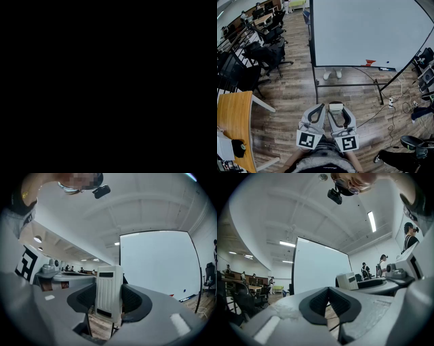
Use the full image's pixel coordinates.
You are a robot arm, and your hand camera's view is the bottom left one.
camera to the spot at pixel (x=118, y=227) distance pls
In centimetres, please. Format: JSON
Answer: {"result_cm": 253.7}
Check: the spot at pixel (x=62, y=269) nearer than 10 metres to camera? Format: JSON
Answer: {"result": true}
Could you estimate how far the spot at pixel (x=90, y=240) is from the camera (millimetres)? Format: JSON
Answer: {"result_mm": 2756}
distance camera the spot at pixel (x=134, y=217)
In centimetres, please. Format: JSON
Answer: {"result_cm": 188.4}
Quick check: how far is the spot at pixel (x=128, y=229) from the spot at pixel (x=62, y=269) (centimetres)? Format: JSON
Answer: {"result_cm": 771.8}
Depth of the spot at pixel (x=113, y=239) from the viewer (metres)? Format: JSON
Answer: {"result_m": 3.421}
